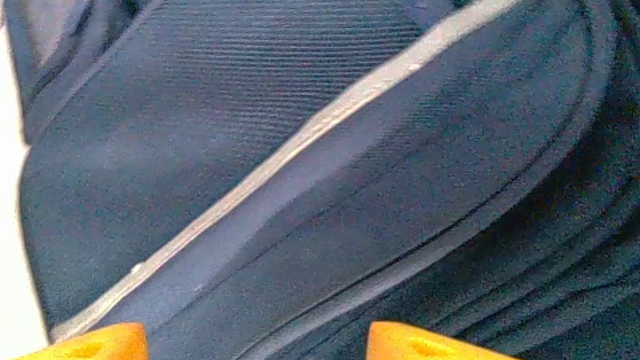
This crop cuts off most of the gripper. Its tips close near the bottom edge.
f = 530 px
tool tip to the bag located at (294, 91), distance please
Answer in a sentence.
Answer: Right now, the bag located at (294, 91) is 10.3 cm from the gripper tips.
